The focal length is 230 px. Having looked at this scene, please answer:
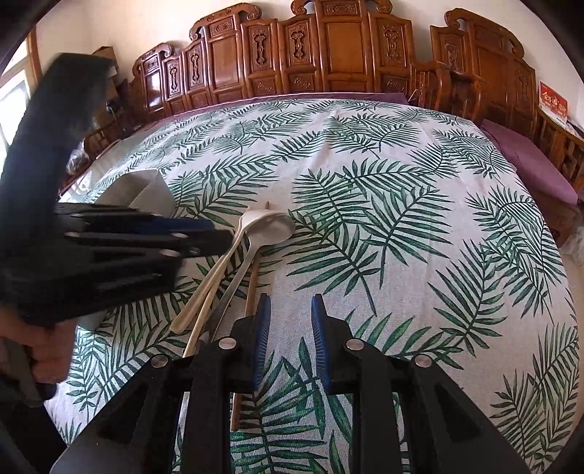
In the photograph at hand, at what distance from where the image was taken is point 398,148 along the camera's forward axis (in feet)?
0.928

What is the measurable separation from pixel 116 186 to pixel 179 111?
1449 millimetres

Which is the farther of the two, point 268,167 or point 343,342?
point 268,167

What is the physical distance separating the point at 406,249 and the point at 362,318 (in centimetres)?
7.4

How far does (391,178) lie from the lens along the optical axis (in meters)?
0.238

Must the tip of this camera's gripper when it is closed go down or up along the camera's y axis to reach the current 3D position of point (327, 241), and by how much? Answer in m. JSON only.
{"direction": "up", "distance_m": 0.040}

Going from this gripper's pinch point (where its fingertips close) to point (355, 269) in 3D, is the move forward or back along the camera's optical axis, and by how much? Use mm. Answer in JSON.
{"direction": "forward", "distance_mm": 41}

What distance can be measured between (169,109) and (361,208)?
5.730 feet

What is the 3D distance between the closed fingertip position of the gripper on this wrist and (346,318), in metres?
0.044

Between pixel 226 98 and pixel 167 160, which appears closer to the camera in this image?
pixel 167 160

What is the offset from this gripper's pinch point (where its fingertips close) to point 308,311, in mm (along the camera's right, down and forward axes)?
(11, 10, 26)

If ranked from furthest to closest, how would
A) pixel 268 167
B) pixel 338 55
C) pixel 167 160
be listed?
pixel 338 55 > pixel 167 160 > pixel 268 167

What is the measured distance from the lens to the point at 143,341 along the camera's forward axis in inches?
5.96

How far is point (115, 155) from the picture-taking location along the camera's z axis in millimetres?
585

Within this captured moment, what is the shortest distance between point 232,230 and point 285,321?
0.110 m

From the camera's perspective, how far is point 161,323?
16.1 cm

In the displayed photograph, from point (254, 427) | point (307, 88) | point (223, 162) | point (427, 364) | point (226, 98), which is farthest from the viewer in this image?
point (226, 98)

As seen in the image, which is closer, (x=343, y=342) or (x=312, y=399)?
(x=343, y=342)

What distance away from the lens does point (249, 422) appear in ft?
0.356

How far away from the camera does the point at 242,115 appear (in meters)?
0.481

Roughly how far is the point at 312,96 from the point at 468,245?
1.024 metres

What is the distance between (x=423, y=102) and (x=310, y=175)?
2.436 ft

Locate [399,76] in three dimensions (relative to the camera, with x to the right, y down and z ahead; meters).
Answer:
(0.532, -0.836, 0.773)

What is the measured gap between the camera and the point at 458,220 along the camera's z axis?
185 mm

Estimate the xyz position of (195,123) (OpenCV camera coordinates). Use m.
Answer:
(-0.274, -0.352, 0.531)

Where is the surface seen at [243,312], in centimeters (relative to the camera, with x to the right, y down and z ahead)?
(-3.6, 5.0, 16.1)

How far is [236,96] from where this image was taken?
1112 millimetres
